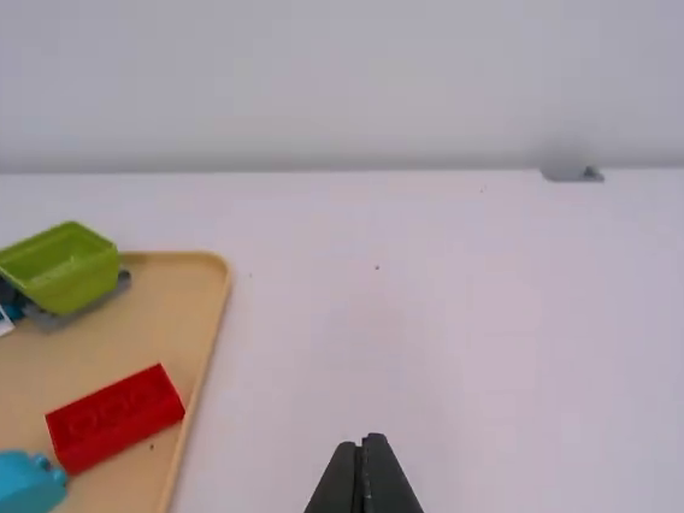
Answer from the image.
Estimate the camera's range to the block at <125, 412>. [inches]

10.2

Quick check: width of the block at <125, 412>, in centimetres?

3.6

